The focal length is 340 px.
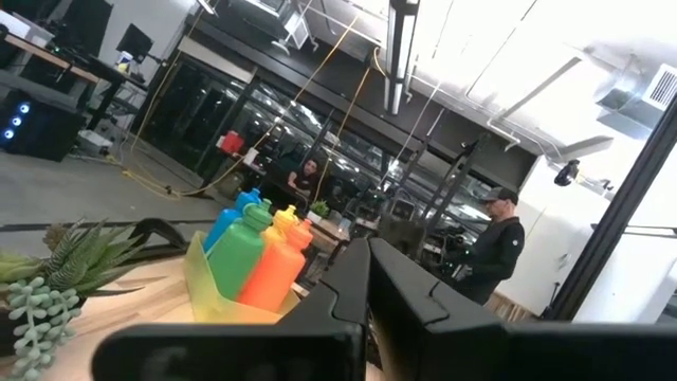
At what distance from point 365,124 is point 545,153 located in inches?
103.42

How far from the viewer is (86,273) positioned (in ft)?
1.067

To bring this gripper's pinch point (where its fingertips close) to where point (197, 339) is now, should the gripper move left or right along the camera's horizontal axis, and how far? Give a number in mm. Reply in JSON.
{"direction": "left", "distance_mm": 25}

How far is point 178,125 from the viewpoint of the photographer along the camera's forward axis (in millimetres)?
5238

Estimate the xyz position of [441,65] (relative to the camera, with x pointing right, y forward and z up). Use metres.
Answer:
(1.270, 4.307, 1.629)

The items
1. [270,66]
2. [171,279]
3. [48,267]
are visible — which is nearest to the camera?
[48,267]

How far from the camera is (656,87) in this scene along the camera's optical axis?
252.9 cm

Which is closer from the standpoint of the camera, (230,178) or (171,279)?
(171,279)

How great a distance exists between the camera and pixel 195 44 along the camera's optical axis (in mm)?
5282

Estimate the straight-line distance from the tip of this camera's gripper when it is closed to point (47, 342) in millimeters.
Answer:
331

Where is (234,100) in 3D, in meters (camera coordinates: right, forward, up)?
(-1.617, 5.188, 1.430)

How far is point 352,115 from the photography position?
5161 millimetres

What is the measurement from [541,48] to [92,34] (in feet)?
14.926

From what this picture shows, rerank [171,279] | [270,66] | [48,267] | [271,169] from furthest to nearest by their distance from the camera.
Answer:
[270,66]
[271,169]
[171,279]
[48,267]

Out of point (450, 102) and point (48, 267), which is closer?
point (48, 267)

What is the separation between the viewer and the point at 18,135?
9.160ft

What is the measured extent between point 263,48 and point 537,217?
4.767 m

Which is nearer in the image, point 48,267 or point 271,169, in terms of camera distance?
point 48,267

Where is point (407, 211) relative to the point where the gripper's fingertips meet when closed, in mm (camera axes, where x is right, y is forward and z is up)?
(122, 567, -14)

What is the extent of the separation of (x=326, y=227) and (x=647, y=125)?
107.14 inches

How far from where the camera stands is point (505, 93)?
4.151m

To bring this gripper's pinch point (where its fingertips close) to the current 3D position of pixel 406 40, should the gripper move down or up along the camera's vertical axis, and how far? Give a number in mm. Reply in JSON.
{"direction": "up", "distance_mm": 1253}

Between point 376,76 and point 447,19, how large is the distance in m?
1.798

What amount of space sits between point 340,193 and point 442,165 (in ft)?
5.179

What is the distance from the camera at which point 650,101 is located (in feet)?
8.302

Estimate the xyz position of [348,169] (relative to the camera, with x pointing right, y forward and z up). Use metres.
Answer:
(0.113, 5.082, 0.361)

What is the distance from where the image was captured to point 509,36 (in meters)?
3.208
